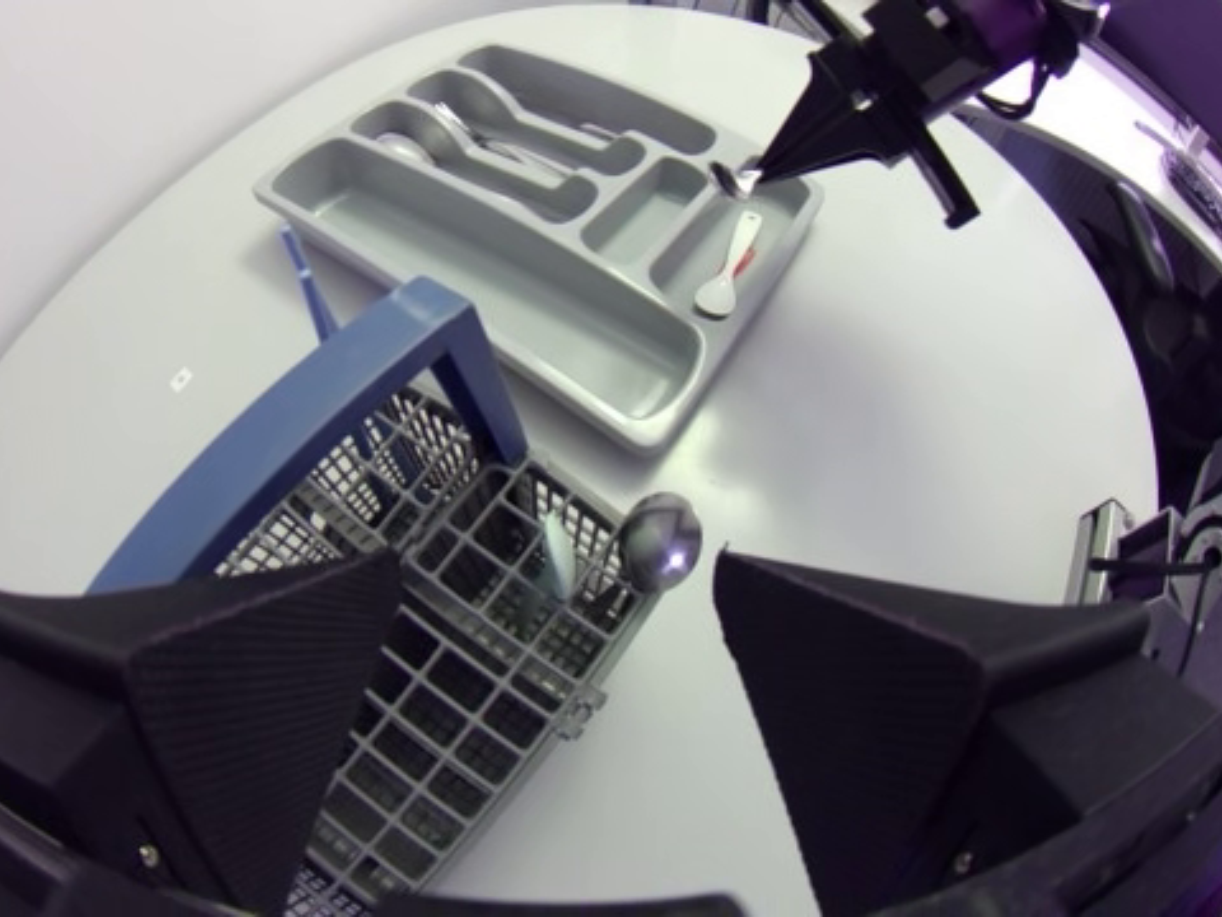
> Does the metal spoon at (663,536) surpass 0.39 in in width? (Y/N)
Y.
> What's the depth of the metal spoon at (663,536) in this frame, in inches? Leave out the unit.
6.4
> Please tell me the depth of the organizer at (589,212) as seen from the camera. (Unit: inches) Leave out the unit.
14.3
